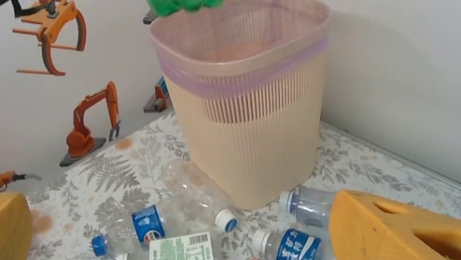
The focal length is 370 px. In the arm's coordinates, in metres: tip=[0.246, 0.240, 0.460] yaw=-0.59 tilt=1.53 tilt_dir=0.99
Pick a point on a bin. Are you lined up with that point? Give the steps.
Bin: pixel (244, 91)
Spot straight below the gripper: below the picture
Gap right in the picture ≈ 0.057 m
Gap up in the picture ≈ 0.352 m
Picture right, in the arm's axes = (cos(yaw), sin(yaw)) = (cos(-0.59), sin(-0.59)) = (0.831, -0.556)
Picture up, in the arm's axes = (-sin(yaw), cos(yaw)) = (0.556, 0.831)
Move = gap right * picture right + gap up * picture up = 0.057 * (0.831, -0.556) + 0.352 * (0.556, 0.831) = (0.243, 0.261) m
Target = tip + move = (0.246, 0.240) + (0.243, 0.261) = (0.489, 0.501) m
Length of the move = sqrt(0.243^2 + 0.261^2) = 0.357 m
Lined up (within 0.02 m)? 0.357 >= 0.02, so no
